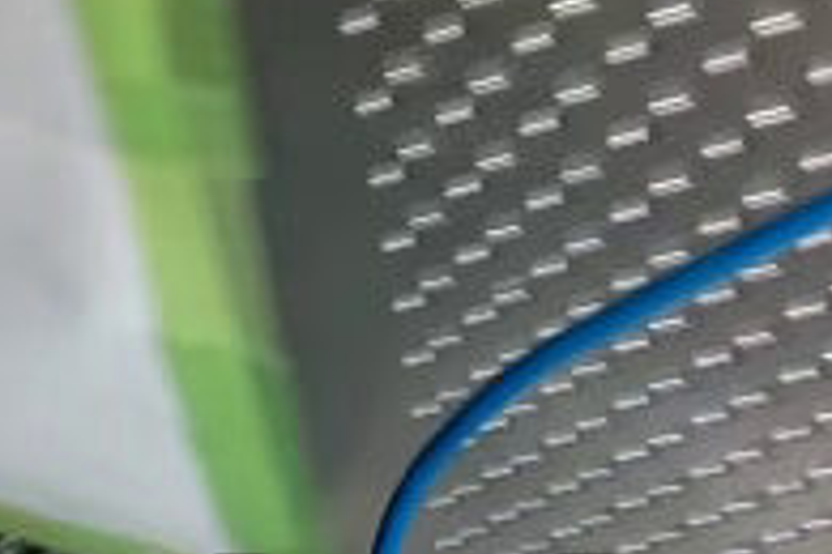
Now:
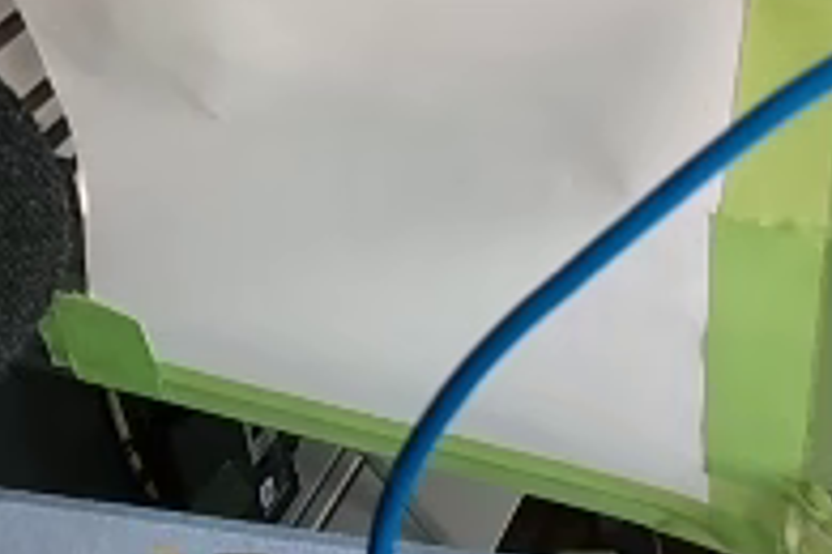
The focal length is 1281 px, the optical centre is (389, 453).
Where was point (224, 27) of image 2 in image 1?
out of view
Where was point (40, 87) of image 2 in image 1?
out of view
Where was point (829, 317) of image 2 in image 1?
[273, 423]
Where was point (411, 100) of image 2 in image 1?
out of view
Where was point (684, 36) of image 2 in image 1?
[91, 188]
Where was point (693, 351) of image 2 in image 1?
[186, 447]
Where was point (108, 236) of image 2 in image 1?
out of view
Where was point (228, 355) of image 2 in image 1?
out of view
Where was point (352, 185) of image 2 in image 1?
out of view
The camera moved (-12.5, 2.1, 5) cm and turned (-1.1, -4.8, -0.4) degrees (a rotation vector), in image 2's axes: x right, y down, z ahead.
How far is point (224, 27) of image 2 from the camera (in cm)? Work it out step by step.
Same point in image 1: out of view, so can't triangulate
Estimated depth ≈ 40.3 cm
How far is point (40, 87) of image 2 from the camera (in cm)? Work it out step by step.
Same point in image 1: out of view, so can't triangulate
Estimated depth ≈ 48.3 cm
